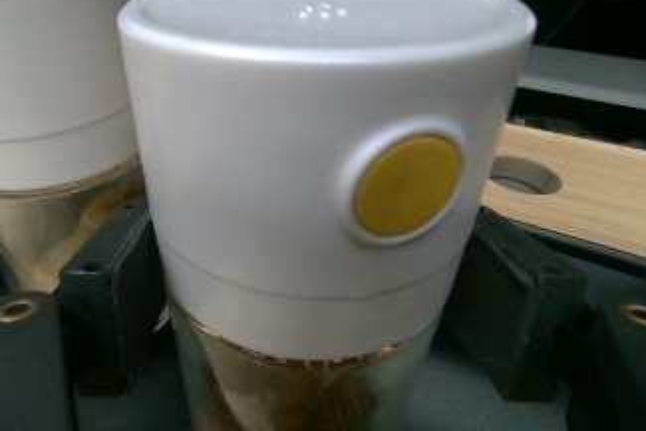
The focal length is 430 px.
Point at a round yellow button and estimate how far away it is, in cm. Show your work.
Location: (406, 185)
Endpoints: (364, 228), (449, 143)
Apparent span = √((449 - 364)² + (228 - 143)²) = 120 px
Actual span ≈ 1.3 cm
Distance = focal length · actual span / apparent span = 430 · 1.3 / 120 = 4.7 cm
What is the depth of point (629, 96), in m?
1.387
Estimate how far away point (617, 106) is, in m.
1.637
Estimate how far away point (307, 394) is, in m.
0.068
